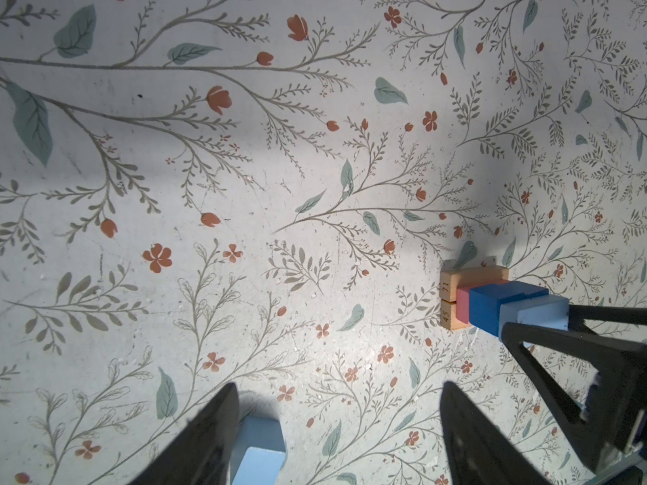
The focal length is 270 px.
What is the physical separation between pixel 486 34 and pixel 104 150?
0.320 m

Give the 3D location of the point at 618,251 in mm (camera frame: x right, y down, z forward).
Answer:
(404, 12, 348)

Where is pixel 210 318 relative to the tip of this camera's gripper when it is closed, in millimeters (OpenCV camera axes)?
(-85, 0, 107)

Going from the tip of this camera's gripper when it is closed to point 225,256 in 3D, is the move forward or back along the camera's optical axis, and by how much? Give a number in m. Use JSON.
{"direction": "forward", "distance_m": 0.105}

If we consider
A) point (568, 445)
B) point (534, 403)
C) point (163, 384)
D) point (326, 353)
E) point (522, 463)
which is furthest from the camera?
point (568, 445)

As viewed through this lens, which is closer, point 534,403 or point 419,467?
point 419,467

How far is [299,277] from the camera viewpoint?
0.217 meters

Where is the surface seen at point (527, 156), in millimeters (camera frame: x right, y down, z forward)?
(218, -85, 278)

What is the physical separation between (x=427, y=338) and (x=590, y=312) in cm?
12.8

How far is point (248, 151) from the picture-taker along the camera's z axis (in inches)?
7.70

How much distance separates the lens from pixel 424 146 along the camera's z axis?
238mm

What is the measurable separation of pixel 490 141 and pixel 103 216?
1.054ft

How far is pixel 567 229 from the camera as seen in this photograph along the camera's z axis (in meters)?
0.311

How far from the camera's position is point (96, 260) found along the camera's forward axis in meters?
0.177

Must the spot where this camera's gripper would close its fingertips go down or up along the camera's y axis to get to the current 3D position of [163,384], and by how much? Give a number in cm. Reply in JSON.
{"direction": "down", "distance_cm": 4.2}

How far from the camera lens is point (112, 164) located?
174 millimetres

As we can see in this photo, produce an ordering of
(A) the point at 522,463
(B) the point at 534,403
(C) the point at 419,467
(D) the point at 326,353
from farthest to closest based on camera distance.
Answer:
(B) the point at 534,403
(C) the point at 419,467
(D) the point at 326,353
(A) the point at 522,463

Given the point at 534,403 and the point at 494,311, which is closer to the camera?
the point at 494,311

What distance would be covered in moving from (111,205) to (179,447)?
15.8 cm

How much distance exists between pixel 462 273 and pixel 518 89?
0.604 feet

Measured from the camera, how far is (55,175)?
166mm

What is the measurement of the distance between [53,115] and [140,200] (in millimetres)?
58

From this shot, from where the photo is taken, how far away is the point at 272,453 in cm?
19.5

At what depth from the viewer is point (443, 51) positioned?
0.234m

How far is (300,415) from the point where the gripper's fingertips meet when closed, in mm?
163

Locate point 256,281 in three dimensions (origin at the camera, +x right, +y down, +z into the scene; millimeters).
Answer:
(-49, 28, 208)
